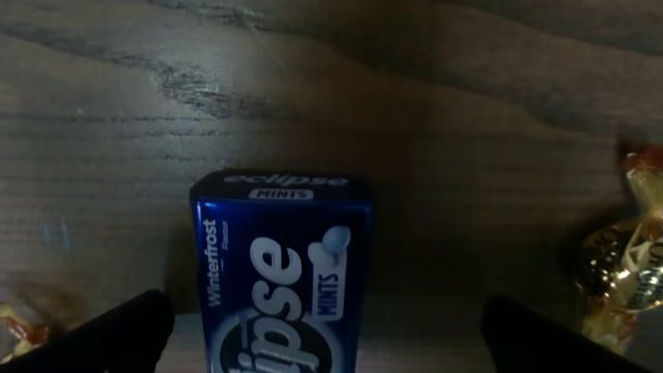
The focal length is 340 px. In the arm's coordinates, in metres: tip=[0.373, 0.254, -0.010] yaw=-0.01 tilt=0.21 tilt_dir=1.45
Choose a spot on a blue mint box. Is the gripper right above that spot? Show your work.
Blue mint box: pixel (282, 275)
Going straight down, the gripper lands at: (330, 293)
Gap right in the image: about -0.011 m
Gap up in the image: about 0.019 m
Image right, in the arm's axes = (cos(yaw), sin(yaw)) = (cos(-0.01), sin(-0.01)) = (1.000, -0.010)
Image up, in the arm's axes = (-sin(yaw), cos(yaw)) = (0.010, 1.000)
Move = gap right * image right + gap up * image up = -0.011 * (1.000, -0.010) + 0.019 * (0.010, 1.000) = (-0.011, 0.019) m
Goal = tip + move = (0.373, 0.254) + (-0.011, 0.019) = (0.362, 0.273) m
Length of the move = sqrt((-0.011)^2 + 0.019^2) = 0.022 m
Lined up (within 0.02 m)? 0.022 >= 0.02, so no
